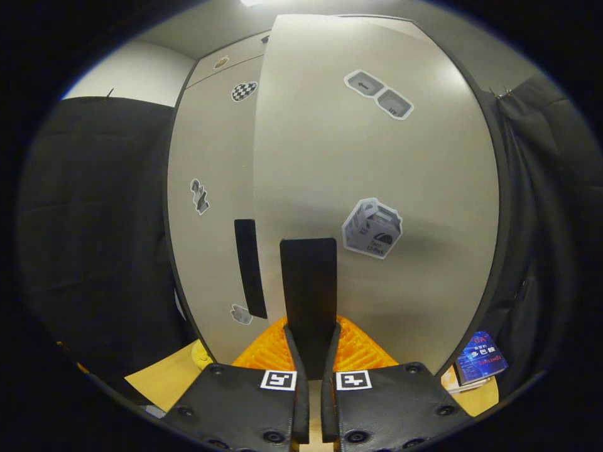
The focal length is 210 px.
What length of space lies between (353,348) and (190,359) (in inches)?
22.11

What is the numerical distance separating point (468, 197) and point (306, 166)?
146 mm

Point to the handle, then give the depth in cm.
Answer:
(307, 282), 12.8 cm

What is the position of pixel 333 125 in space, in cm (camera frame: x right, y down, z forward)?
(2.7, -10.1, 15.7)

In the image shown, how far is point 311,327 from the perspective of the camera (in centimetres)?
12.5

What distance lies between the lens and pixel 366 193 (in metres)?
0.158

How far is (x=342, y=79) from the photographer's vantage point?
149 millimetres

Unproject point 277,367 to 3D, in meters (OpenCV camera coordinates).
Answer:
(-0.013, 0.079, 0.077)

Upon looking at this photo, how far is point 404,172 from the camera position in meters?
0.145

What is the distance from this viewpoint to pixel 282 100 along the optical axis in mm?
170

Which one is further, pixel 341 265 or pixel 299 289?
pixel 341 265

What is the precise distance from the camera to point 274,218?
7.04 inches

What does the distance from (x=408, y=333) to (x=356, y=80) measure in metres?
0.299

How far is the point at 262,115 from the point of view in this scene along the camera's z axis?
177 millimetres

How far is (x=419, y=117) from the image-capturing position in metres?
0.135

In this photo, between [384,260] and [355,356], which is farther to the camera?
[384,260]

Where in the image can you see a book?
[479,363]

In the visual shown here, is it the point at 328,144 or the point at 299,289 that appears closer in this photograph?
the point at 299,289

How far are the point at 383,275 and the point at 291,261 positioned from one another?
0.089 metres
